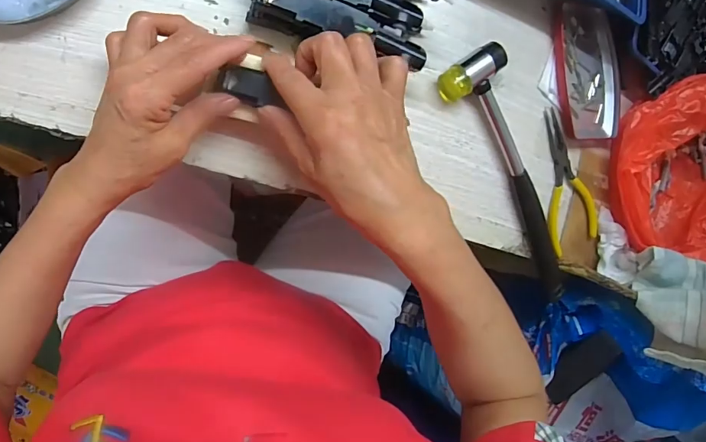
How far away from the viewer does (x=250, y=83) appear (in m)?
0.282

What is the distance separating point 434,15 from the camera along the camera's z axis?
0.347 meters

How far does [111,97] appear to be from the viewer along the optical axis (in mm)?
225

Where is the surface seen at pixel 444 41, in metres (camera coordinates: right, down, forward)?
(0.080, -0.136, 0.351)

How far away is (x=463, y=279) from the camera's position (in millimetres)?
289

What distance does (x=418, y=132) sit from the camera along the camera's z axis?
360 millimetres

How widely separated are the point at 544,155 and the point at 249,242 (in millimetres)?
330

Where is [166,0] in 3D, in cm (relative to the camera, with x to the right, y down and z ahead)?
(-12.2, -15.5, 28.5)

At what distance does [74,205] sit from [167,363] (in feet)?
0.382

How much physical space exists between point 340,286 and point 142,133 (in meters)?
0.305

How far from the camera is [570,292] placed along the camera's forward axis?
0.465 meters

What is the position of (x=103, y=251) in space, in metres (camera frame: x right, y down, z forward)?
(-0.235, 0.032, 0.403)

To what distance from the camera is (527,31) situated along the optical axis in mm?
374

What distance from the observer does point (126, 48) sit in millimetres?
240

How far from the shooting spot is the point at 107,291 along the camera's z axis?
40.0 cm
